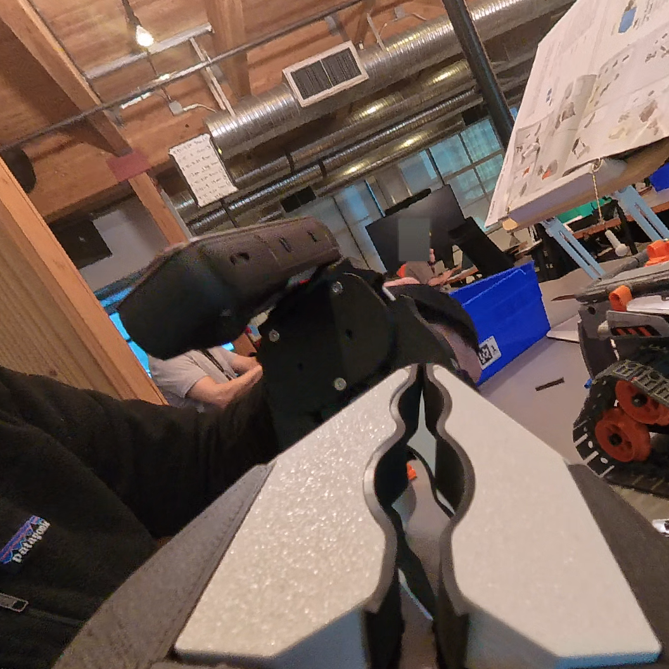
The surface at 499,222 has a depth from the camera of 0.740 m.
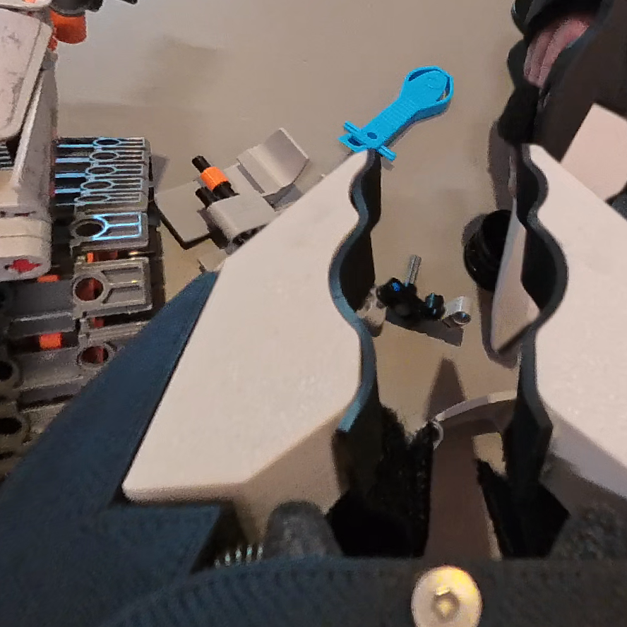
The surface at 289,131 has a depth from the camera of 0.258 m.
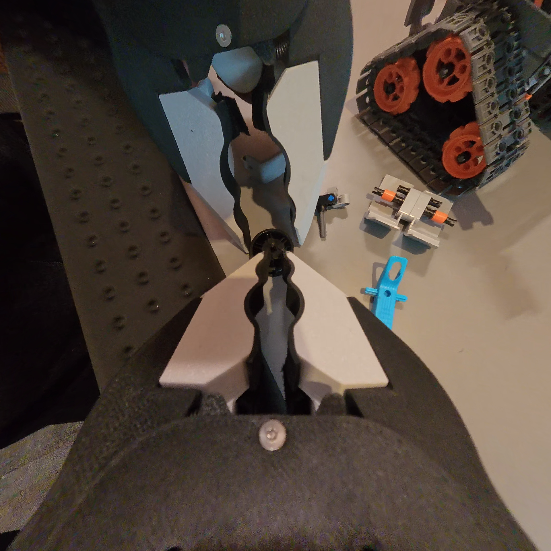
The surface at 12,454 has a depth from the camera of 0.829 m.
